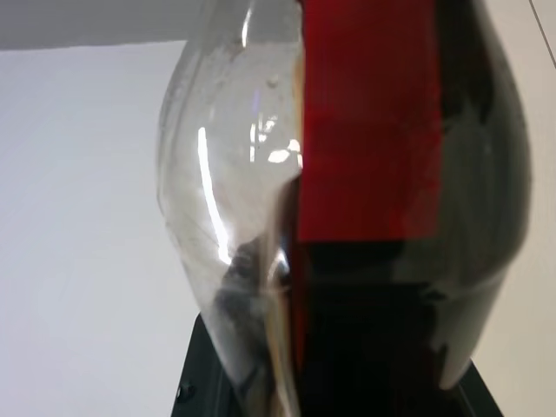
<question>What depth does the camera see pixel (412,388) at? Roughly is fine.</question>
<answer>6 cm</answer>
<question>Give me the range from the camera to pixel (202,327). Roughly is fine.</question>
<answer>7 cm</answer>
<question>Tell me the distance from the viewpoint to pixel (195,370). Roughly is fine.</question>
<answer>7 cm</answer>
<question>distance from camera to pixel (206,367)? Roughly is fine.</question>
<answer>7 cm</answer>
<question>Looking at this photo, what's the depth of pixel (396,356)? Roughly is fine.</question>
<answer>6 cm</answer>
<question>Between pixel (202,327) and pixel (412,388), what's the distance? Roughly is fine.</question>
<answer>4 cm</answer>
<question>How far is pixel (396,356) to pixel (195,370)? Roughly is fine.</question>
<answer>4 cm</answer>
